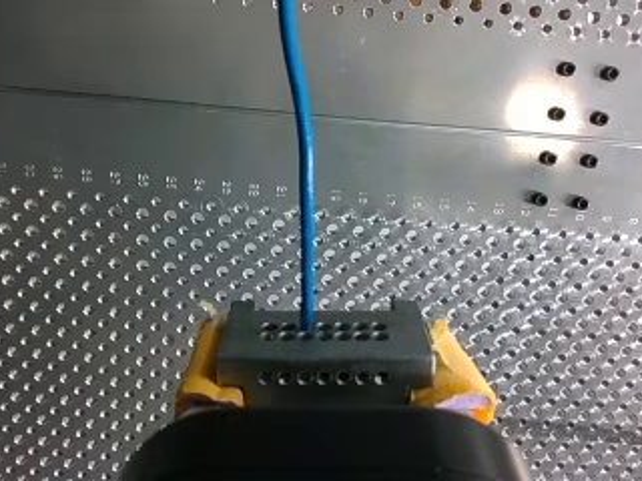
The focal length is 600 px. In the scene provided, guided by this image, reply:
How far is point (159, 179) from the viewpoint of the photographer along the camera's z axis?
43.5cm

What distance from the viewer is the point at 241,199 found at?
44.1 centimetres

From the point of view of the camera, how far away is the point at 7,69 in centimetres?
41.3

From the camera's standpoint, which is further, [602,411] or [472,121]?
[602,411]

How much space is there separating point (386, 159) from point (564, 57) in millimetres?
137

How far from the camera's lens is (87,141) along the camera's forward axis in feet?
1.40

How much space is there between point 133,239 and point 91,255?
0.04 m

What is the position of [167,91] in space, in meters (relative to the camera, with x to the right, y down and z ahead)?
(-0.106, -0.103, 0.418)

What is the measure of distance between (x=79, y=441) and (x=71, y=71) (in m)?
0.29

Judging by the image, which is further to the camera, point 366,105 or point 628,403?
point 628,403

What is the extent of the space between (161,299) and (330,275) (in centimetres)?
13.1

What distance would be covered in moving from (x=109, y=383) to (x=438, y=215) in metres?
0.29

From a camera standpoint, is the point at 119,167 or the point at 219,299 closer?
the point at 119,167

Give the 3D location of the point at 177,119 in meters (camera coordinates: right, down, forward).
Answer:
(-0.100, -0.085, 0.424)

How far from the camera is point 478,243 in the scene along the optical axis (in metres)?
0.45

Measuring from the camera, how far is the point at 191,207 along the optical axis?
17.39 inches

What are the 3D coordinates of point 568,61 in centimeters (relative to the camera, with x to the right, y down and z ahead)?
(16.8, -12.2, 41.8)

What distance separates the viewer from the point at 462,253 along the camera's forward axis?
455mm

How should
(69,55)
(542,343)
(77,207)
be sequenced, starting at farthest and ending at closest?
(542,343), (77,207), (69,55)

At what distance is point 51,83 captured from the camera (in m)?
0.42

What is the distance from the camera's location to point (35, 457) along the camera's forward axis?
1.634ft

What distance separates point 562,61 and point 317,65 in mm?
166

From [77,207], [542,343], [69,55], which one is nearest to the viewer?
[69,55]
